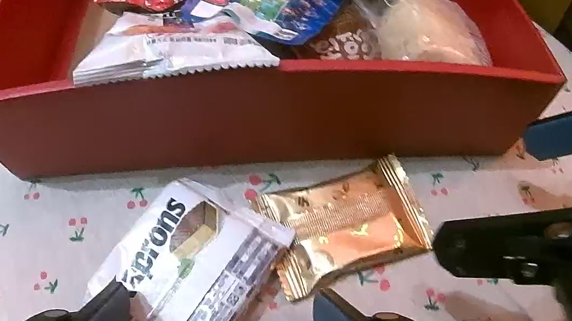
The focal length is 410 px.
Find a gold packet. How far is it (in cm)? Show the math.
Pixel: (363, 219)
Endpoints: (328, 181), (360, 269)
Span in the image = sqrt((360 - 328)**2 + (269 - 181)**2) = 94 px
Real span ~ 4.3 cm
Distance = focal length * real span / span in the image = 410 * 4.3 / 94 = 18.8 cm
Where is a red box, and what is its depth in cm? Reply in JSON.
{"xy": [18, 101], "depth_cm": 14.6}
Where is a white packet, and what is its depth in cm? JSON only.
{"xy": [194, 261], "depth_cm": 16.4}
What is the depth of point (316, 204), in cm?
18.2
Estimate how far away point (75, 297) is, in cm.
17.7
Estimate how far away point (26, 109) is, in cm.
15.2
